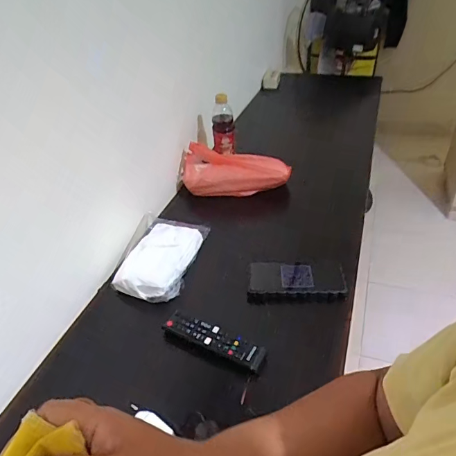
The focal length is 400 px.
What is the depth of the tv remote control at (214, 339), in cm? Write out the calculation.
Opposite edges: (168, 319), (263, 364)
Actual size across the line of sight ≈ 16.3 cm
Size in pixels = √((263 − 168)² + (364 − 319)²) = 105 px
Depth = focal length × actual size ÷ size in pixels = 400 × 16.3 ÷ 105 = 62.1 cm
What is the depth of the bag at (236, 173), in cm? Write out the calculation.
Opposite edges: (183, 157), (289, 178)
Actual size across the line of sight ≈ 26.3 cm
Size in pixels = √((289 − 183)² + (178 − 157)²) = 108 px
Depth = focal length × actual size ÷ size in pixels = 400 × 26.3 ÷ 108 = 97.4 cm
